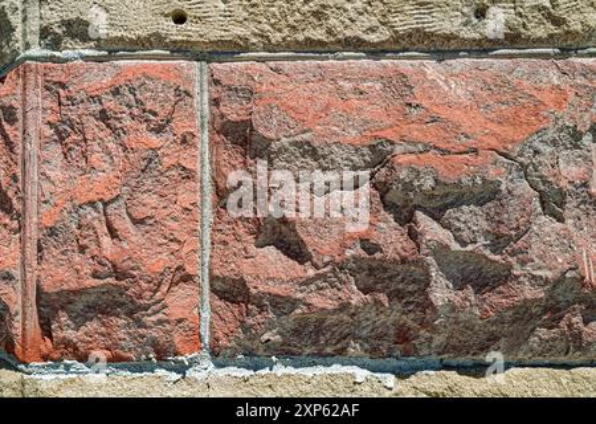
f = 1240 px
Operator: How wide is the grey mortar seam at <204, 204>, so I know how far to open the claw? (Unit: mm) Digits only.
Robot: 11
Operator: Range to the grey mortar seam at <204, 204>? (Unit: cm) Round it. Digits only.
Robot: 127
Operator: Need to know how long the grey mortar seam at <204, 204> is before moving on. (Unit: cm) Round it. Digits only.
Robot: 30
